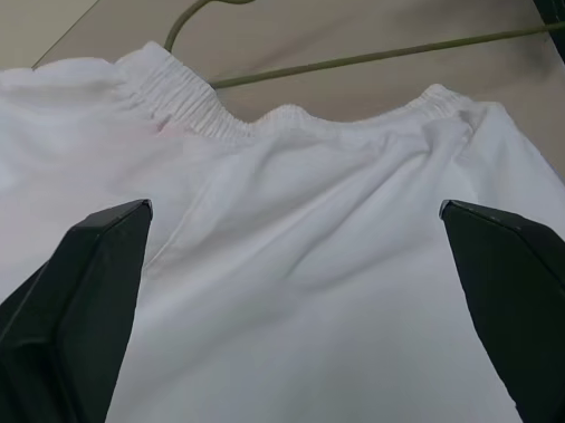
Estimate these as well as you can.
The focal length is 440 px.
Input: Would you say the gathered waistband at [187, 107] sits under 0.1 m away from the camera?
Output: nope
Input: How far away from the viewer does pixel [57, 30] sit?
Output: 348 mm
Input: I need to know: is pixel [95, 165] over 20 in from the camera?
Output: nope
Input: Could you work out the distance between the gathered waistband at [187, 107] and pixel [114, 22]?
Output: 172 mm
